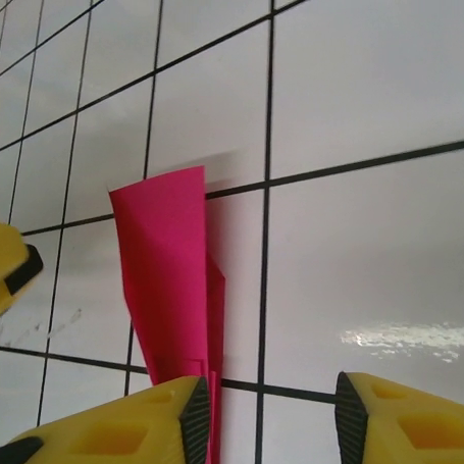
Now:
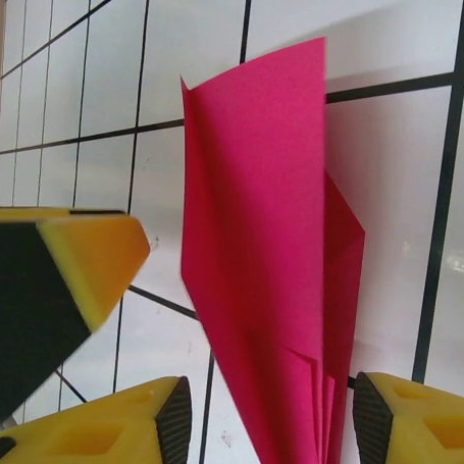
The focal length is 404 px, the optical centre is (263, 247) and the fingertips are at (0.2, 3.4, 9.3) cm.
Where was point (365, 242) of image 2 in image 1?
[225, 284]
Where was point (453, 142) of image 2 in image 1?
[266, 221]
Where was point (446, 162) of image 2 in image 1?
[264, 234]
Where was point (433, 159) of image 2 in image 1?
[257, 233]
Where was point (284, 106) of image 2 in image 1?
[179, 203]
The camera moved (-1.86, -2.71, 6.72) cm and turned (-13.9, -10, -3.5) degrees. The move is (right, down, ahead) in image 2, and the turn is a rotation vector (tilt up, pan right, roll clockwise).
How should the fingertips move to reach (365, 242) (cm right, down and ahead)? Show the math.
In image 1: (225, 284)
Lens distortion: small
Without the rotation = (225, 284) rotated by (13.9, 10, 3.5) degrees = (297, 185)
Disparity in x = 297 - 365 = -68 px
Pixels from centre = 297 - 263 = 34 px
Depth = (focal length × move right - pixels from centre × move ahead) / disparity = (404 × (-1.86) - 34 × 6.72) / (-68) = (-751.44 - 228.48) / (-68) = -979.92 / (-68) = 14.4 cm
Right of the camera = (x - centre x) × depth / focal length = (365 - 263) × 14.4 / 404 = 3.6 cm
Down from the camera = (y - centre y) × depth / focal length = (242 - 247) × 14.4 / 404 = -0.2 cm
Offset = (right, down, depth) - fingertips = (3.6, -0.2, 14.4) - (0.2, 3.4, 9.3) = (3.4, -3.6, 5.1) cm
Between the fingers? no
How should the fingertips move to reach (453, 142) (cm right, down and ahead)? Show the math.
In image 1: (266, 221)
Lens distortion: small
Without the rotation = (266, 221) rotated by (13.9, 10, 3.5) degrees = (344, 120)
Disparity in x = 344 - 453 = -109 px
Pixels from centre = 344 - 263 = 81 px
Depth = (focal length × move right - pixels from centre × move ahead) / disparity = (404 × (-1.86) - 81 × 6.72) / (-109) = (-751.44 - 544.32) / (-109) = -1295.76 / (-109) = 11.9 cm
Right of the camera = (x - centre x) × depth / focal length = (453 - 263) × 11.9 / 404 = 5.6 cm
Down from the camera = (y - centre y) × depth / focal length = (142 - 247) × 11.9 / 404 = -3.1 cm
Offset = (right, down, depth) - fingertips = (5.6, -3.1, 11.9) - (0.2, 3.4, 9.3) = (5.4, -6.5, 2.6) cm
Between the fingers? no
